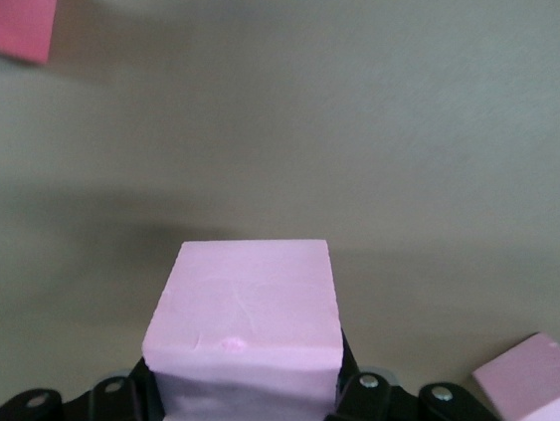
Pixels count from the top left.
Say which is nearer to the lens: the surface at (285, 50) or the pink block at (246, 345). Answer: The pink block at (246, 345) is the nearer one.
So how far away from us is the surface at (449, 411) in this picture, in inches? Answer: 3.9 inches.
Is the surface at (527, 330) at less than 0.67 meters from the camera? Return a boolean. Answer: True
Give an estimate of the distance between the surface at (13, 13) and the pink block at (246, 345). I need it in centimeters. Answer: It's about 25.4 centimeters.
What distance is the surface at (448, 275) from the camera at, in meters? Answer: Close to 0.304 meters.
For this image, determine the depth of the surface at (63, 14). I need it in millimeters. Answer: 270 millimeters, roughly.
